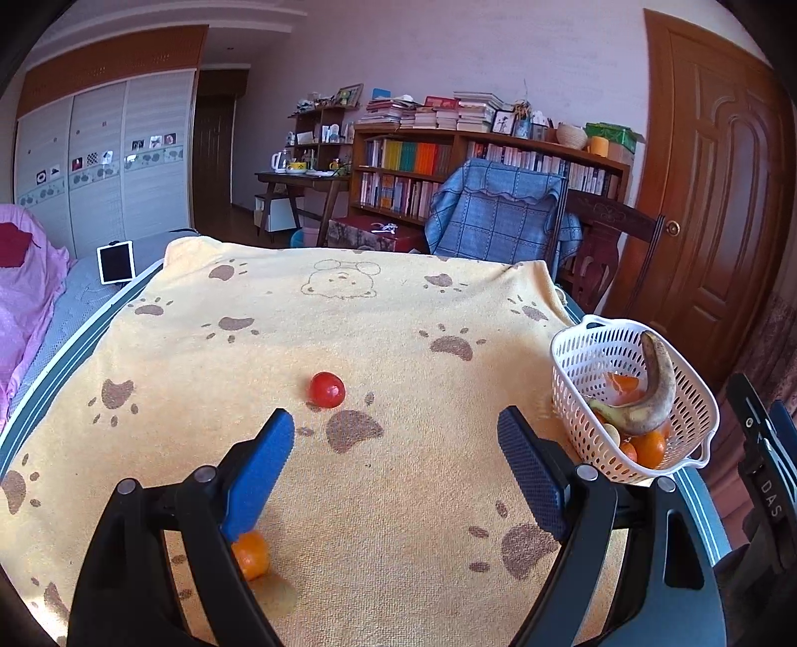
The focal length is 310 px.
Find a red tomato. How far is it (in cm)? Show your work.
Position in the image: (328, 389)
Edge pixels: (326, 371), (326, 408)
Size in pixels = 408 - 371 = 37 px
Real size ≈ 3.0 cm
Depth = focal length * real size / size in pixels = 310 * 3.0 / 37 = 25.1 cm
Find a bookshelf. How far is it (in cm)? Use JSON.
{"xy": [458, 153], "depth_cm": 130.5}
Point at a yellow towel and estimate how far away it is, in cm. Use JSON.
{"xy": [379, 319], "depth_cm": 35.3}
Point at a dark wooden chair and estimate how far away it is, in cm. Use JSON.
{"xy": [613, 249], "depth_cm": 85.0}
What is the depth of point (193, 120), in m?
2.196
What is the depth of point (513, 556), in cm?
14.9
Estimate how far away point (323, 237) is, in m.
1.963
